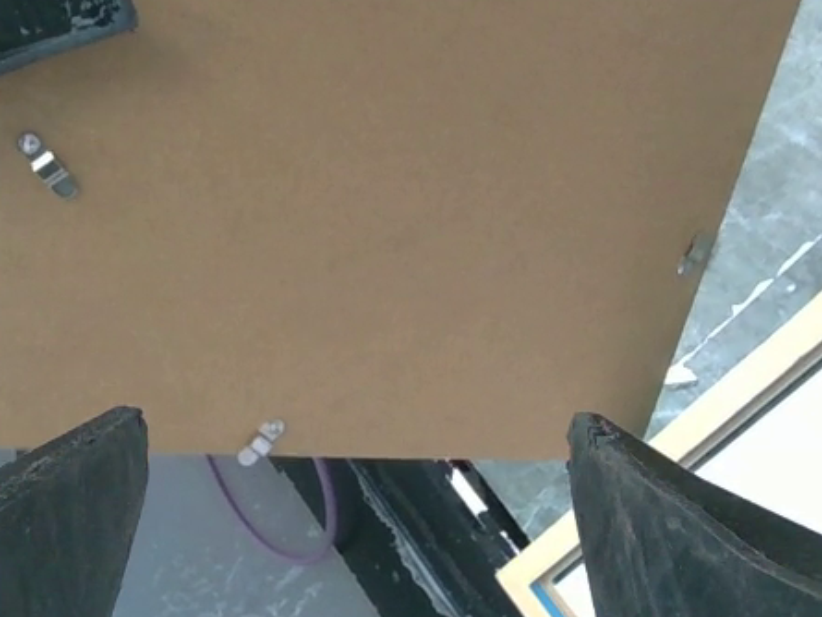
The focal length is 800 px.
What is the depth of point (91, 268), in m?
0.272
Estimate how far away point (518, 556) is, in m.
0.428
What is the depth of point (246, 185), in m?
0.279
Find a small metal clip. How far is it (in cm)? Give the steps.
Position in the image: (270, 429)
Edge pixels: (243, 464), (282, 419)
Apparent size = √((282 - 243)² + (464 - 419)²) = 60 px
Physical size ≈ 2.3 cm
Depth = focal length · physical size / apparent size = 800 · 2.3 / 60 = 30.7 cm
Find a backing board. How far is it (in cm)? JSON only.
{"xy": [401, 141], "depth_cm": 29.1}
